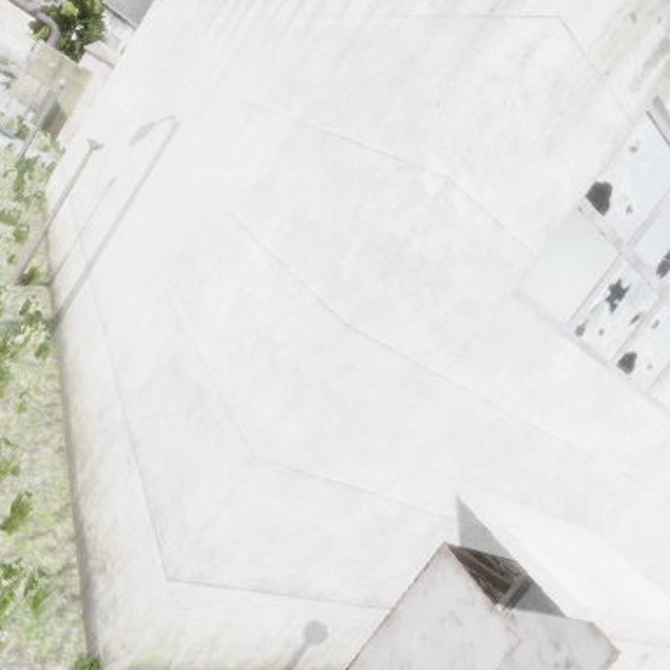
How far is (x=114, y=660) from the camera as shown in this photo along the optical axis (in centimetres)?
503

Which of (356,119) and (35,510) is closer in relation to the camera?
(356,119)

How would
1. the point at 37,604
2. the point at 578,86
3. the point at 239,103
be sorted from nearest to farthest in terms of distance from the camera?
the point at 578,86
the point at 37,604
the point at 239,103

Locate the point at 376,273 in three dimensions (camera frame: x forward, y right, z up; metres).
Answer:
(4.39, 0.30, 0.50)

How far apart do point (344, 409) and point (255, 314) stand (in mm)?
1300

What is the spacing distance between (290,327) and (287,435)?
36.5 inches

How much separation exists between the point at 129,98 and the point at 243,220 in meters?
9.28

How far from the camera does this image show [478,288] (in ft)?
16.2

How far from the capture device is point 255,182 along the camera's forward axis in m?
6.48

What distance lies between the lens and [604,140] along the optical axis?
481 cm

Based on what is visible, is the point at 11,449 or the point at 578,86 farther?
the point at 11,449

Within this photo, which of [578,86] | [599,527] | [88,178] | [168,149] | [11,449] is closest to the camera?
[578,86]

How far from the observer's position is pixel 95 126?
15.1 meters

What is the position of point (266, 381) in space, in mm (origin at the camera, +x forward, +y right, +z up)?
(4900, -623, -384)

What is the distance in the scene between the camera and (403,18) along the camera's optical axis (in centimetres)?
548

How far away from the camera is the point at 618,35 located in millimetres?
4336

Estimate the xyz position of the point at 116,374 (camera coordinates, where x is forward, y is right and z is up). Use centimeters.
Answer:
(730, -293, -50)

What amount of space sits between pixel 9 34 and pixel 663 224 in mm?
57895

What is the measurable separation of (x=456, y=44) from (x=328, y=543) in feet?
15.6

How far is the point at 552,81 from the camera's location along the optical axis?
4.24m

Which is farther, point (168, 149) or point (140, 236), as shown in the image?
point (168, 149)

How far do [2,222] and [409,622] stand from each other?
12.7 metres

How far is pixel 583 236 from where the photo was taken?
503 inches
